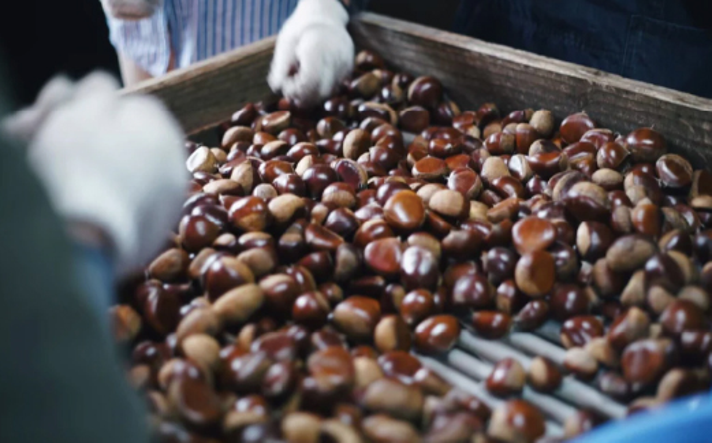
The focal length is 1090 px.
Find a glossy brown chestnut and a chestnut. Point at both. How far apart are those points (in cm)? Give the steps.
Glossy brown chestnut: pixel (436, 334), depth ~ 78.7 cm
Chestnut: pixel (506, 378), depth ~ 74.4 cm
Gap in the image plane ~ 5.1 cm
Depth gap = 78.7 - 74.4 = 4.3 cm
Straight-line distance = sqrt(gap in the image plane**2 + depth gap**2) = sqrt(5.1**2 + 4.3**2) = 6.7 cm
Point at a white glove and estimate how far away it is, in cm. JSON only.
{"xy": [114, 167], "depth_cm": 68.5}
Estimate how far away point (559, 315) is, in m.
0.808
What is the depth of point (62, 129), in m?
0.695
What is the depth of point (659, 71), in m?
1.159
